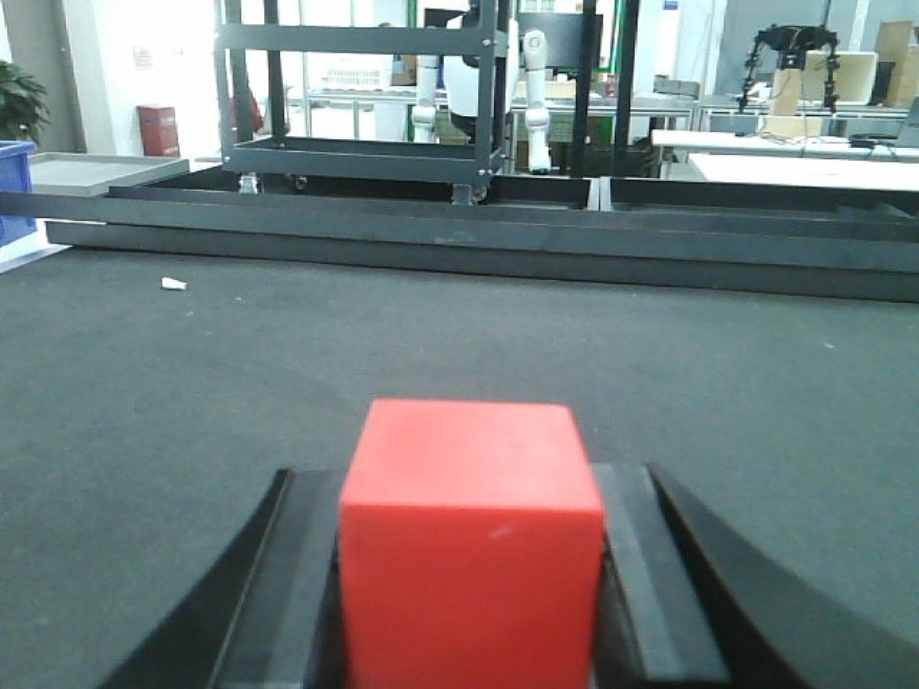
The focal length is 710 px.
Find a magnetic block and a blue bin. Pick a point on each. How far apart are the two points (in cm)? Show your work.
Magnetic block: pixel (470, 531), depth ≈ 9.0 cm
Blue bin: pixel (15, 151), depth ≈ 123.9 cm
Offset across the image ≈ 83.4 cm
Depth offset = 123.9 - 9.0 = 114.9 cm
Straight-line distance = sqrt(offset across the image^2 + depth offset^2) = sqrt(83.4^2 + 114.9^2) = 142.0 cm
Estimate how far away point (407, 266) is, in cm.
102.1
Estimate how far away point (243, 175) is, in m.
1.808
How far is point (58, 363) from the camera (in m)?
0.710
